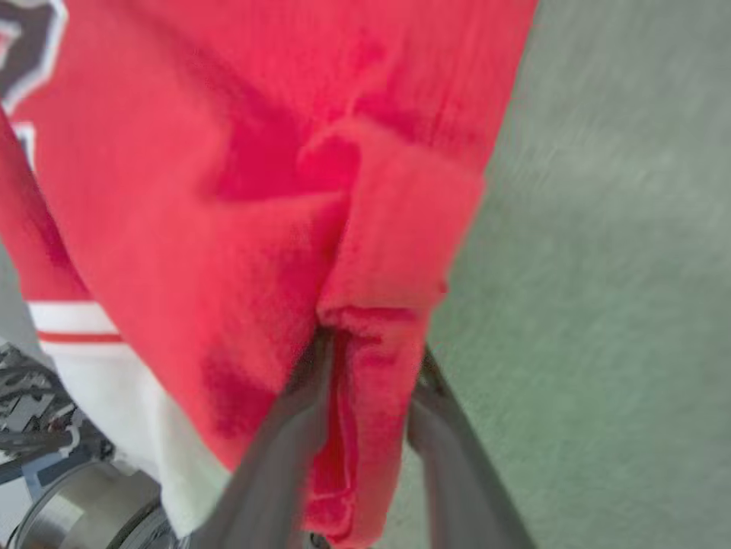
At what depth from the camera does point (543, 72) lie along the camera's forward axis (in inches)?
3.99

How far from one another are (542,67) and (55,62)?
0.148m

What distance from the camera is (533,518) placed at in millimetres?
122

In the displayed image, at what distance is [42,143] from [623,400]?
194mm

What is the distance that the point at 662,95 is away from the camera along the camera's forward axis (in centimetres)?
9.6

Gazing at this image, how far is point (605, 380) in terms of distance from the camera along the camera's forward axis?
0.109m

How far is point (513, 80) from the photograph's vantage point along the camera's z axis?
0.339ft

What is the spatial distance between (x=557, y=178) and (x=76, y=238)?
5.56 inches

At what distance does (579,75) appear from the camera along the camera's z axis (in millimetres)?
100

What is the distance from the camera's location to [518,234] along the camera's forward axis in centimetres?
10.9

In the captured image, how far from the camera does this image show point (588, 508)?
0.117 metres

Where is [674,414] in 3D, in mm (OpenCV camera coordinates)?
(88, 40, 106)

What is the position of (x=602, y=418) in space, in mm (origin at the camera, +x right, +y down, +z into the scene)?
(70, 43, 111)

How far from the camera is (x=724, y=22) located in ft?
0.294

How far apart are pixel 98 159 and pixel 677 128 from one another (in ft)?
0.536

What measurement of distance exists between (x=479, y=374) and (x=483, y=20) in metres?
0.100

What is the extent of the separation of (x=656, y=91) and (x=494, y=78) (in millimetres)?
42

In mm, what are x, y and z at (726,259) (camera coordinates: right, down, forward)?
(96, -4, 97)
